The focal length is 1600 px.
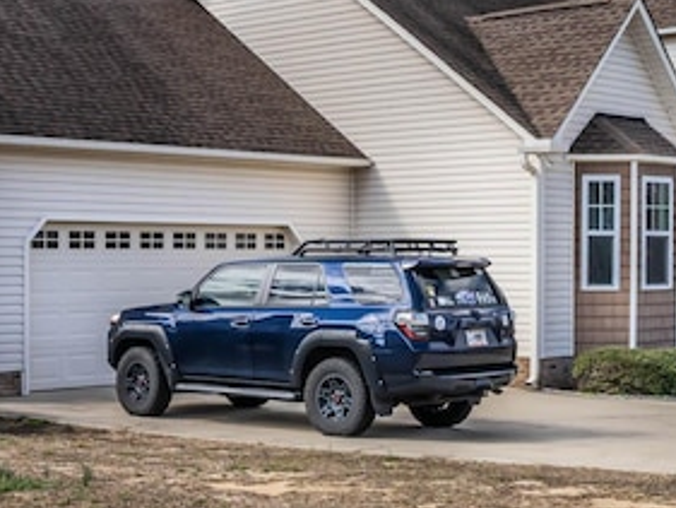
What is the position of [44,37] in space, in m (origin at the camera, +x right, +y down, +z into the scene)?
(-4.14, -3.05, 22.23)

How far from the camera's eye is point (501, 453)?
1473 cm

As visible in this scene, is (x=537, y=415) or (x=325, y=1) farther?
(x=325, y=1)

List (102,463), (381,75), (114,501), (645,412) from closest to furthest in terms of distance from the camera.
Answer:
(114,501), (102,463), (645,412), (381,75)

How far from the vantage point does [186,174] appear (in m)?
21.7

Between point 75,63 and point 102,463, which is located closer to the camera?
point 102,463

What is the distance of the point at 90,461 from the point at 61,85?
8.74 metres

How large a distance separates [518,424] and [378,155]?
288 inches

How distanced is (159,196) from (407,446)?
743 cm

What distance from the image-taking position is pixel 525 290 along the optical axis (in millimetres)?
22195

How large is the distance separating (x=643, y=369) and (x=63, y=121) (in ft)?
27.1

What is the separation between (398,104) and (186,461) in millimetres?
11114

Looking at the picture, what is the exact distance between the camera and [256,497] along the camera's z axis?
11308mm

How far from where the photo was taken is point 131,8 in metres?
25.2

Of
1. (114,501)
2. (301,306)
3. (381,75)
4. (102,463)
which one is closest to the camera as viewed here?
(114,501)

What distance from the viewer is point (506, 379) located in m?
16.0

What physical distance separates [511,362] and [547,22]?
9382mm

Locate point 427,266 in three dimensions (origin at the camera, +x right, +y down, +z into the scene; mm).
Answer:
(860, 114, 15587)

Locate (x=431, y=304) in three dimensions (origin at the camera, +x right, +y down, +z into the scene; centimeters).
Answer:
(90, 48, 1544)

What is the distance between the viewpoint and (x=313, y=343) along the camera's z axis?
51.6 ft

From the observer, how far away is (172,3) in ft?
86.2

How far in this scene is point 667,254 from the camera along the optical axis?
23.6m
